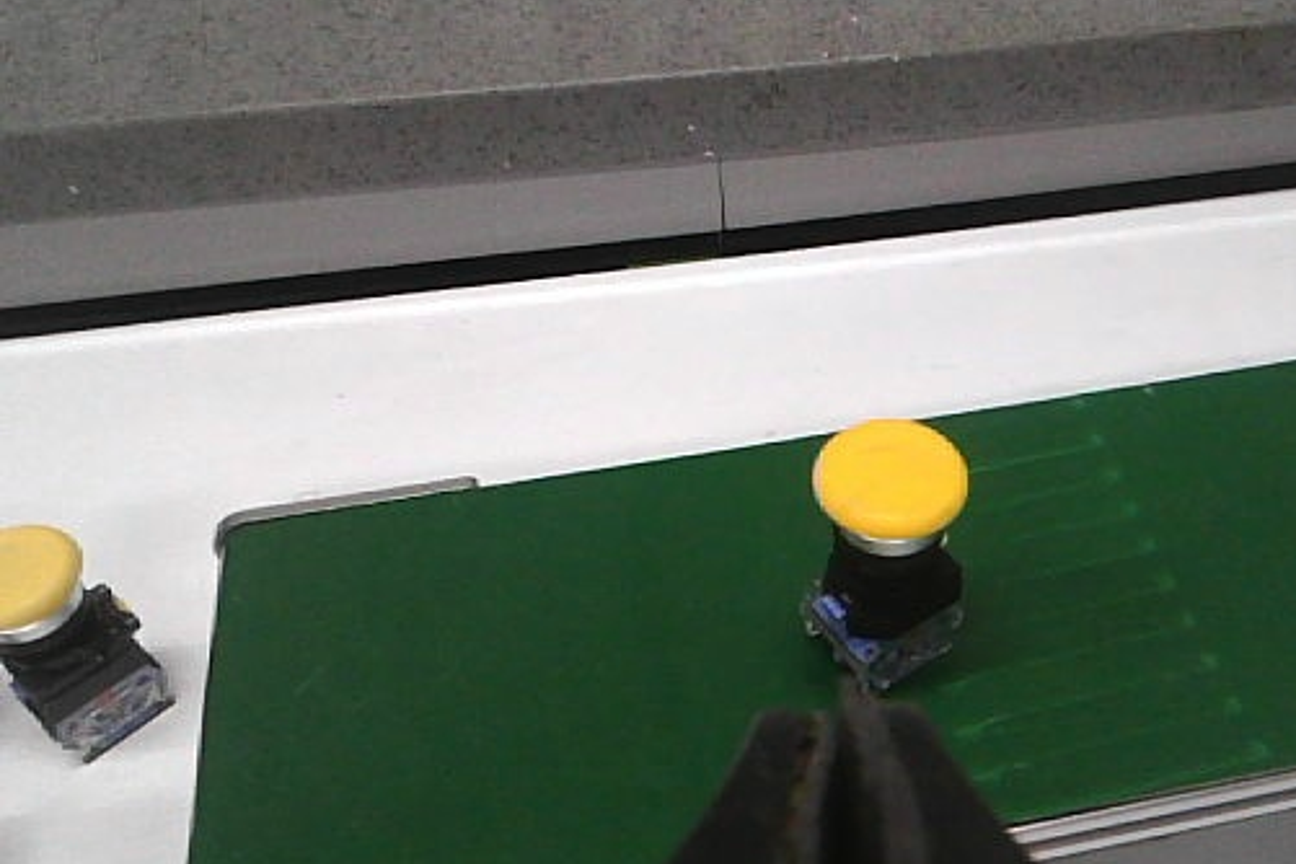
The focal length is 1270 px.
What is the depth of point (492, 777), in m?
0.337
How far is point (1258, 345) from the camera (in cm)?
55.2
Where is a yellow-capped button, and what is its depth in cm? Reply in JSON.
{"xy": [888, 479], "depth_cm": 30.4}
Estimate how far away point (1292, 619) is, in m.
0.371
